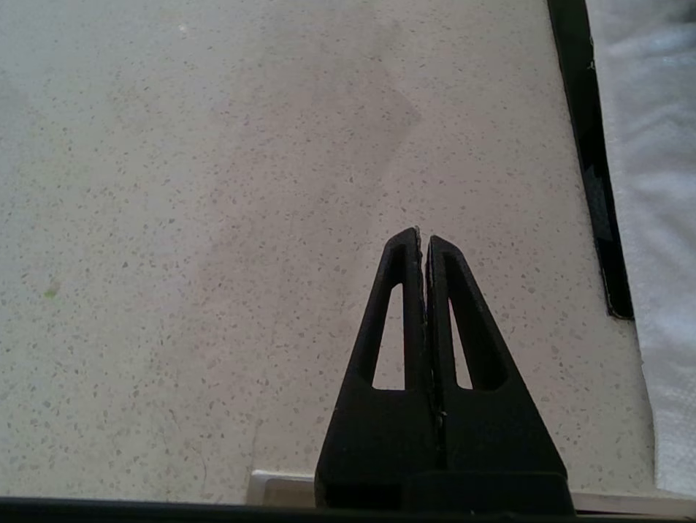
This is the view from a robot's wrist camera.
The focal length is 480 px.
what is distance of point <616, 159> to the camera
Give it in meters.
0.323 meters from the camera.
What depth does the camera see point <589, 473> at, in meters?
Its depth is about 0.236 meters.
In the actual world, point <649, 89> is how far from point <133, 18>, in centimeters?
That's roughly 44.1 centimeters.
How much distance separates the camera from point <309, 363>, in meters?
Estimated at 0.273 meters.
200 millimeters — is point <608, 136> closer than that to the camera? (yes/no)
No
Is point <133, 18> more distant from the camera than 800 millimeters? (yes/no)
No
